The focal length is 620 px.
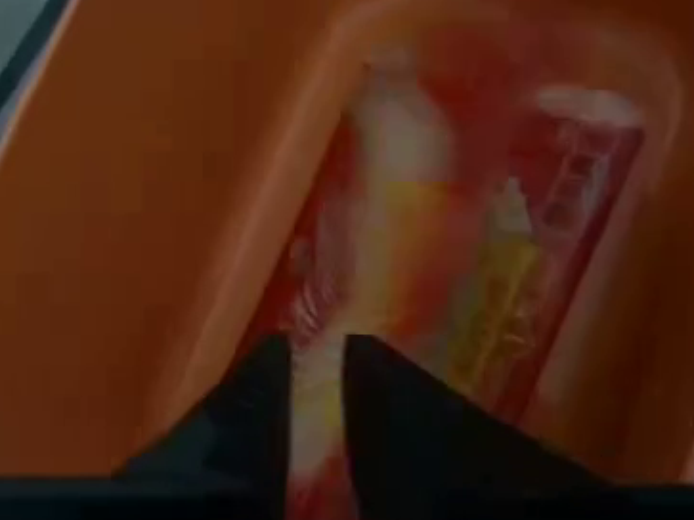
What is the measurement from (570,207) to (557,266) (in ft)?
0.075

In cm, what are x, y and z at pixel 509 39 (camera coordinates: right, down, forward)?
(5.9, -8.2, 23.8)

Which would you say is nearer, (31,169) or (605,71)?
(31,169)

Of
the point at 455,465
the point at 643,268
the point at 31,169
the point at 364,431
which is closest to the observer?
the point at 455,465

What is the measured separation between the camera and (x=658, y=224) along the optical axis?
232 millimetres

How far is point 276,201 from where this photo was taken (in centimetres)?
24.3

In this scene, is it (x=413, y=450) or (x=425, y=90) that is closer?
(x=413, y=450)

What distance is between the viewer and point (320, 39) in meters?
0.247

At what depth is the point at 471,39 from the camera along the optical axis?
0.240 metres

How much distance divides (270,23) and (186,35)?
38 millimetres

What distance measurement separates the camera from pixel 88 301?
195 mm

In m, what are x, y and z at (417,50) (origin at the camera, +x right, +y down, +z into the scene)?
(0.026, -0.080, 0.241)

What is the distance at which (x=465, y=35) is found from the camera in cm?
24.1

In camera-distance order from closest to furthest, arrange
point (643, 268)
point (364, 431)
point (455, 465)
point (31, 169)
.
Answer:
point (455, 465), point (364, 431), point (31, 169), point (643, 268)

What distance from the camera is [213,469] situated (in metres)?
0.060

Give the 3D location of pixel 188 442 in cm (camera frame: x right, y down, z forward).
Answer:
(-1.7, 2.0, 6.5)

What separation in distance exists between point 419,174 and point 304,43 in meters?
0.071

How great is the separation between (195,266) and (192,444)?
0.173 m

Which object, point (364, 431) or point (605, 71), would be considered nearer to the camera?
point (364, 431)

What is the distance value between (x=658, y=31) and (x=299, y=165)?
140 mm

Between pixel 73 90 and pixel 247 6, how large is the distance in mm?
71

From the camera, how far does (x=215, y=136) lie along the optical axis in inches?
8.77

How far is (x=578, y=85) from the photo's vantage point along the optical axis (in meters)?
0.246
